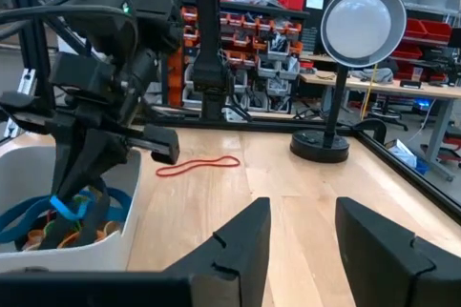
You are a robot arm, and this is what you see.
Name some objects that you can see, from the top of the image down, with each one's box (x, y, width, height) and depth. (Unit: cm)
- red storage bin: [421, 20, 30, 22], 380.3 cm
- orange storage bin: [253, 36, 14, 15], 218.6 cm
- orange storage bin: [290, 42, 14, 12], 219.2 cm
- white plastic bin: [258, 59, 23, 19], 223.6 cm
- white plastic bin: [279, 61, 21, 19], 224.6 cm
- white plastic bin: [266, 79, 23, 17], 231.9 cm

